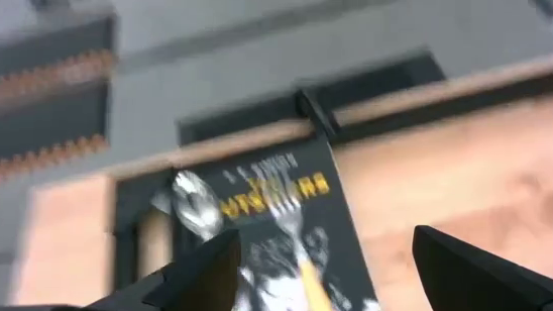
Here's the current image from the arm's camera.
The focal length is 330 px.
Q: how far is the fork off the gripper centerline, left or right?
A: For the fork: 2.1cm left.
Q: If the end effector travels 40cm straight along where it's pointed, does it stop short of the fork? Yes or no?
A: no
